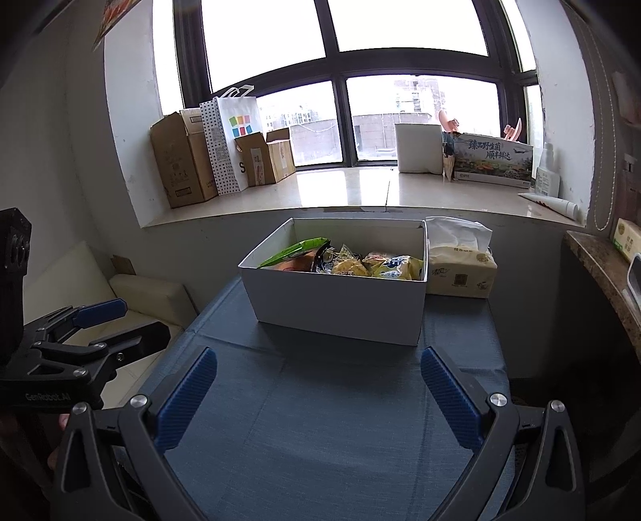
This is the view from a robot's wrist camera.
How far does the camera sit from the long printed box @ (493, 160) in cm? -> ~56.8 cm
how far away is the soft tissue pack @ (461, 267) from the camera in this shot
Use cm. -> ~37.7 cm
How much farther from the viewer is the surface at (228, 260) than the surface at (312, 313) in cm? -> ~34.8 cm
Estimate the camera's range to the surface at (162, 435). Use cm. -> ~5.7 cm
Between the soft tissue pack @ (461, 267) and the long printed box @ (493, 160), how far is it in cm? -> ~50.9 cm
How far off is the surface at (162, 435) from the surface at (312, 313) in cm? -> ~32.7 cm
